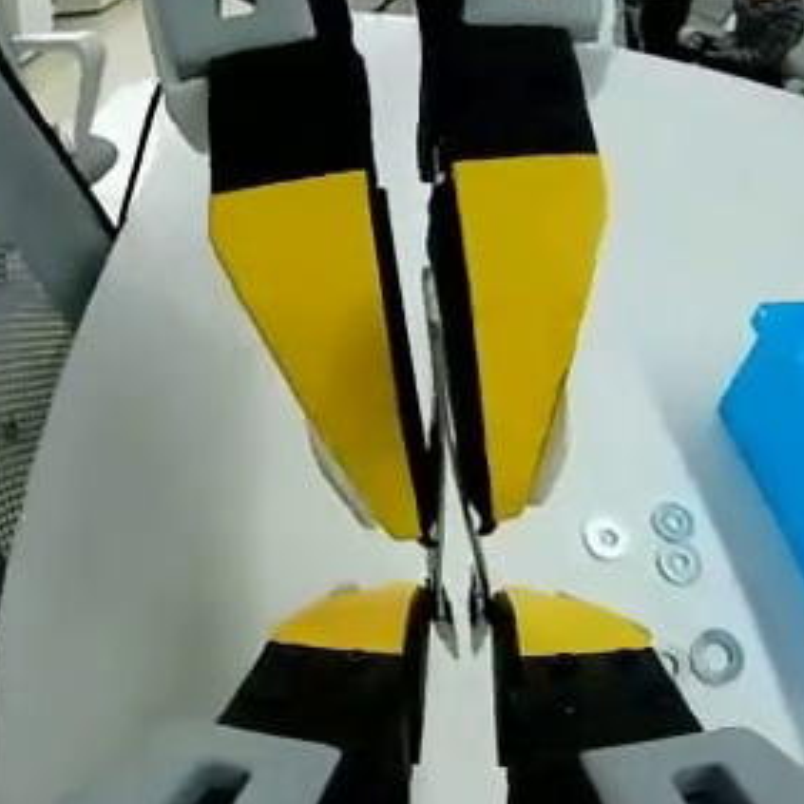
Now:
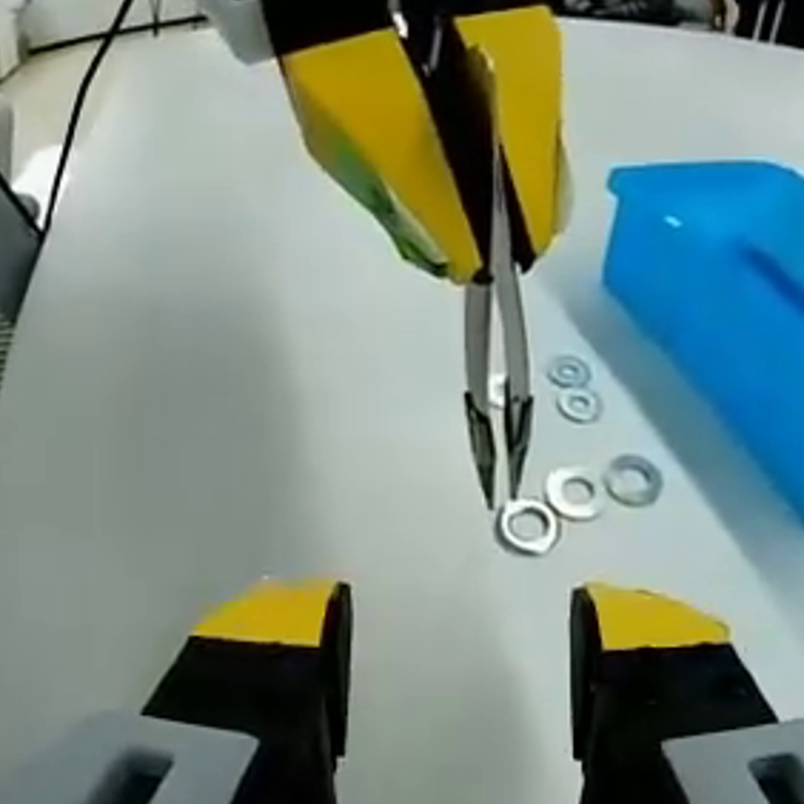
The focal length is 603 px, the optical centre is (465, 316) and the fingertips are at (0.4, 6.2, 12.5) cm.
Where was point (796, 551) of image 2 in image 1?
out of view
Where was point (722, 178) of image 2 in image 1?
out of view
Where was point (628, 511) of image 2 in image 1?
[706, 690]
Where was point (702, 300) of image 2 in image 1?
out of view
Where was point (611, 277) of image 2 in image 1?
[728, 413]
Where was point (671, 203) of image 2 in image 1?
[803, 341]
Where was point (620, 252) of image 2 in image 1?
[742, 387]
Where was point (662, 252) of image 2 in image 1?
[784, 391]
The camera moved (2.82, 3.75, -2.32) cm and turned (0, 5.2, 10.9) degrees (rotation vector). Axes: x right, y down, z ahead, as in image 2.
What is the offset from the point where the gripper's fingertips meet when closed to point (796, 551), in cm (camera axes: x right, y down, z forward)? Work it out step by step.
In image 1: out of view, so can't triangulate
Estimated depth ≈ 16.2 cm
Right of the camera ≈ 10.6 cm
Down from the camera ≈ 7.6 cm
Offset = (right, down, depth) - fingertips = (10.6, 7.6, 16.2) - (0.4, 6.2, 12.5) = (10.2, 1.4, 3.7) cm
Would the fingertips close on that exact spot? no
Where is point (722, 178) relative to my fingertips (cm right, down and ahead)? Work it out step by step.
In image 1: out of view, so can't triangulate
Estimated depth ≈ 27.0 cm
Right of the camera ≈ 12.5 cm
Down from the camera ≈ -6.8 cm
Offset = (right, down, depth) - fingertips = (12.5, -6.8, 27.0) - (0.4, 6.2, 12.5) = (12.1, -13.0, 14.5) cm
Would the fingertips close on that exact spot? no
